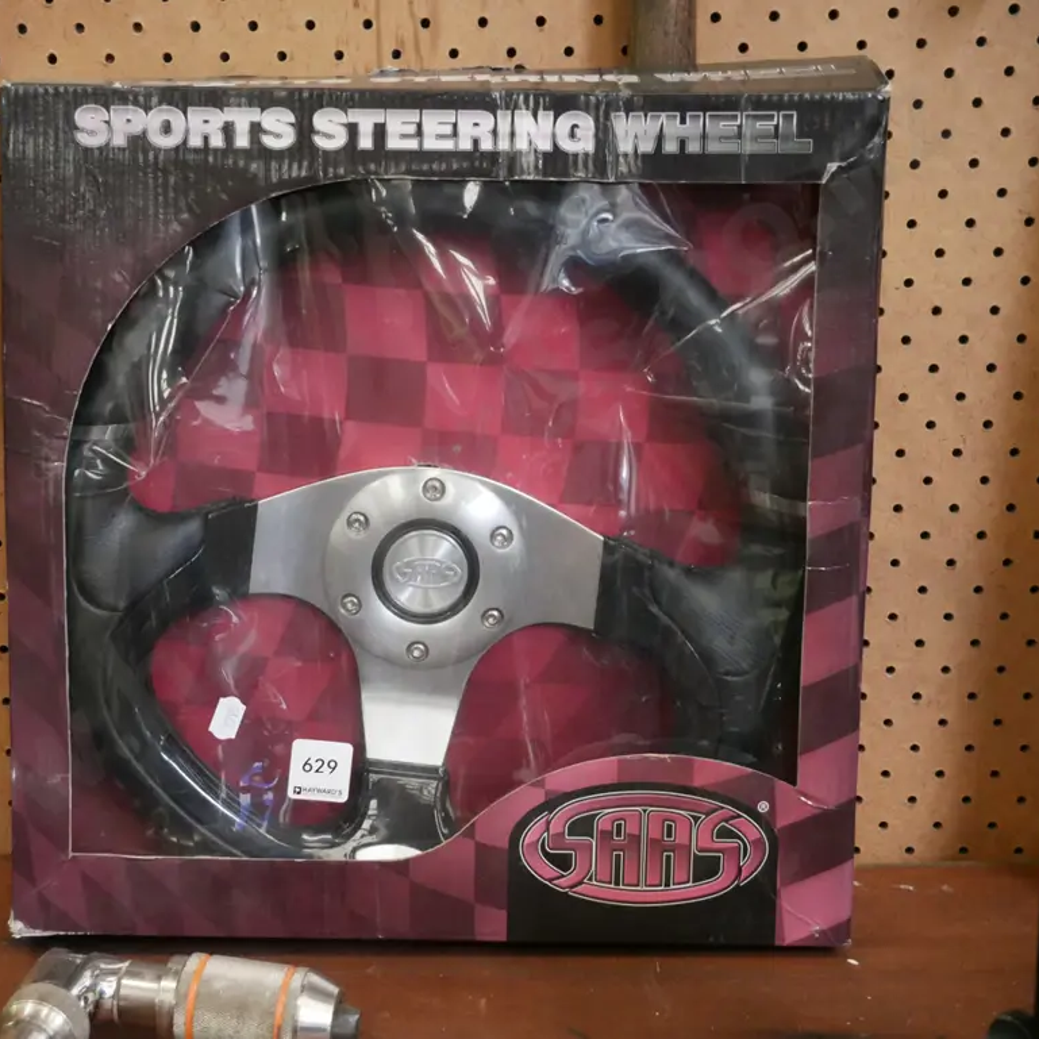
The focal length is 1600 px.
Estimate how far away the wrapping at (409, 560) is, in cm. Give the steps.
Edge pixels: (64, 520), (808, 520)
Real size ~ 34.1 cm
Apparent size = 808 - 64 = 744 px
Distance = focal length * real size / apparent size = 1600 * 34.1 / 744 = 73.3 cm
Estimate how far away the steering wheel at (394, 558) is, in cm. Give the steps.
Edge pixels: (66, 517), (807, 517)
Real size ~ 34.0 cm
Apparent size = 807 - 66 = 741 px
Distance = focal length * real size / apparent size = 1600 * 34.0 / 741 = 73.4 cm
